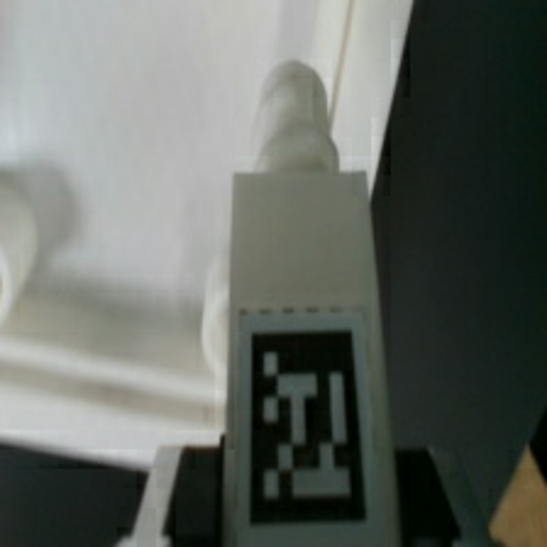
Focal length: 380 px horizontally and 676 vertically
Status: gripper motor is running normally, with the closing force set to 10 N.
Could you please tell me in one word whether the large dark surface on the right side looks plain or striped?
Plain
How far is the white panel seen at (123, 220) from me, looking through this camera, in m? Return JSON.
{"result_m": 0.192}
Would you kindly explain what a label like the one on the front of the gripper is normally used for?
It is normally used to let a camera identify an object and track its position.
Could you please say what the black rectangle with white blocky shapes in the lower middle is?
It is a printed visual marker tag.
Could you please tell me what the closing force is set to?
The closing force is set to 10 N.
